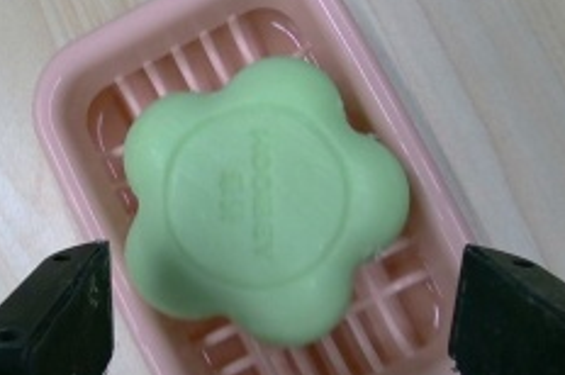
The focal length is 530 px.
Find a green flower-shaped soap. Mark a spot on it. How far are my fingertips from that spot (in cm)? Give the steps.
Where the fingertips would meet: pixel (272, 266), depth ~ 11.2 cm
Green flower-shaped soap: pixel (269, 215), depth ~ 11.1 cm
Forward = object depth - fingertip depth = 11.1 - 11.2 = -0.1 cm
Right of the fingertips ~ -0.1 cm
Down from the fingertips ~ -1.1 cm
Straight-line distance = sqrt(forward**2 + right**2 + down**2) = sqrt((-0.1)**2 + (-0.1)**2 + (-1.1)**2) = 1.1 cm
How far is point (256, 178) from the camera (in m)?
0.11
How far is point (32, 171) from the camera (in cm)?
17.1
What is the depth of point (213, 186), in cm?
11.2
